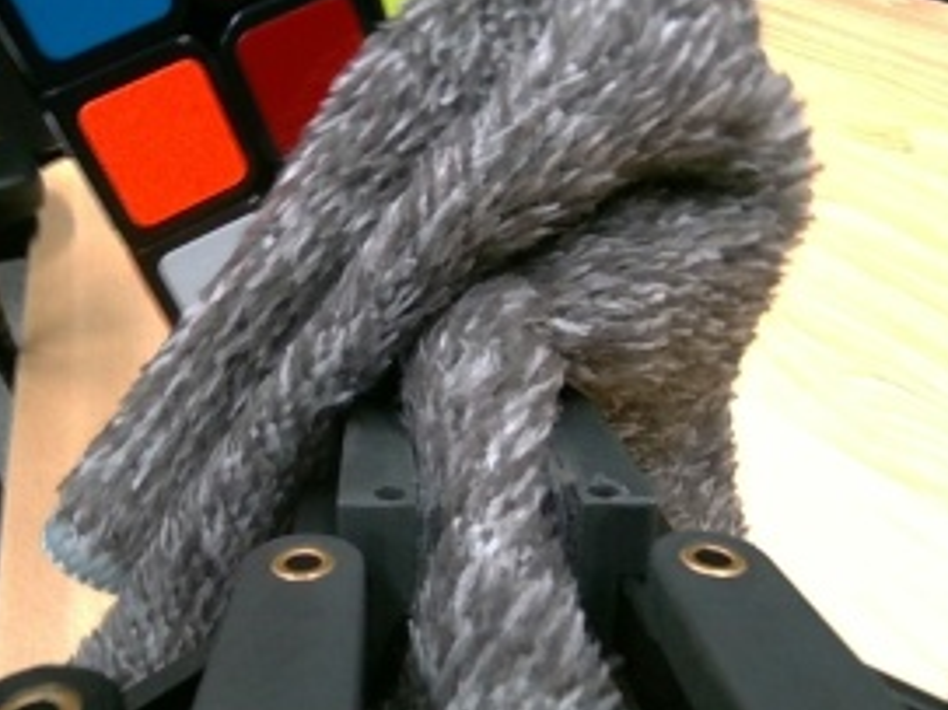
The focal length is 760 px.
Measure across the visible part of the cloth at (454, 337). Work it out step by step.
Actual span ≈ 7.2 cm
Edges: (237, 249), (733, 451)
Apparent span = √((733 − 237)² + (451 − 249)²) = 536 px
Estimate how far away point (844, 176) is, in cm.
34.3
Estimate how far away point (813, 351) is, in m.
0.259
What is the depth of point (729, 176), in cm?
8.8
